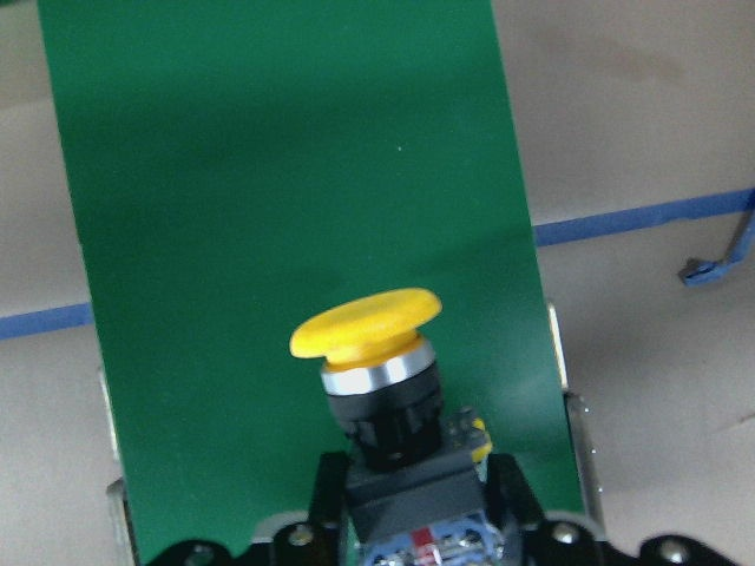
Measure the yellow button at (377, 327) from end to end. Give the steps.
Physical size ≈ 4.1 cm
Edges: (296, 355), (440, 307)
Size in the image = sqrt((440 - 296)^2 + (355 - 307)^2) = 152 px
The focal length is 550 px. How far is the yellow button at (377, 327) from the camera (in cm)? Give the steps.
Depth = focal length * physical size / size in the image = 550 * 4.1 / 152 = 14.8 cm
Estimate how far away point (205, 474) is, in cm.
17.9
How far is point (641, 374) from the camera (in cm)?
25.6
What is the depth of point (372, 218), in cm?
18.0
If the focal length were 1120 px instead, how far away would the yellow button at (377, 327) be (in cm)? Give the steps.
Depth = focal length * physical size / size in the image = 1120 * 4.1 / 152 = 30.2 cm
